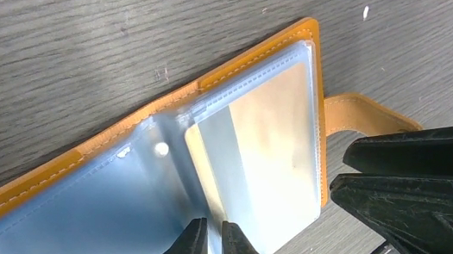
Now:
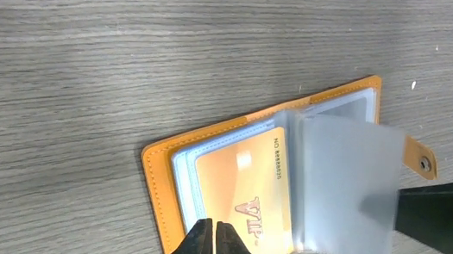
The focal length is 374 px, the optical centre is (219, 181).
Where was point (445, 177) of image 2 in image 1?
[421, 120]
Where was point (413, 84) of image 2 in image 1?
[366, 12]
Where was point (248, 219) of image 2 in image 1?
out of view
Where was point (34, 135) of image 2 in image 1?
out of view
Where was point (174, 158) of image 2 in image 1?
out of view
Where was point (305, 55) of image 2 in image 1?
[162, 13]
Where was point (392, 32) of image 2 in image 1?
out of view
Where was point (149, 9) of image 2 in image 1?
out of view
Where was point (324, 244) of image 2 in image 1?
out of view
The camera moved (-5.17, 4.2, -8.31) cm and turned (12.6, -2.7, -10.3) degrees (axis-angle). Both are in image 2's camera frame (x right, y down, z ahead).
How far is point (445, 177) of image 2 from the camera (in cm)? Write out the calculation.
Same point in image 1: (421, 120)
Lens distortion: small
With the camera's turn undone = (421, 120) rotated by (-12.6, 2.7, 10.3) degrees = (445, 241)
Disparity in y = 241 - 177 = 64 px
Pixels from centre = 241 - 181 = 60 px
Depth = (focal length * move down - pixels from centre * move ahead) / disparity = (374 * 4.2 - 60 * (-8.31)) / 64 = (1570.8 - (-498.6)) / 64 = 2069.4 / 64 = 32.3 cm
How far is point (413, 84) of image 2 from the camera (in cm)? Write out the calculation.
Same point in image 1: (366, 12)
Lens distortion: small
With the camera's turn undone = (366, 12) rotated by (-12.6, 2.7, 10.3) degrees = (396, 129)
Disparity in y = 129 - 84 = 45 px
Pixels from centre = 129 - 181 = -52 px
Depth = (focal length * move down - pixels from centre * move ahead) / disparity = (374 * 4.2 - (-52) * (-8.31)) / 45 = (1570.8 - 432.12) / 45 = 1138.68 / 45 = 25.3 cm
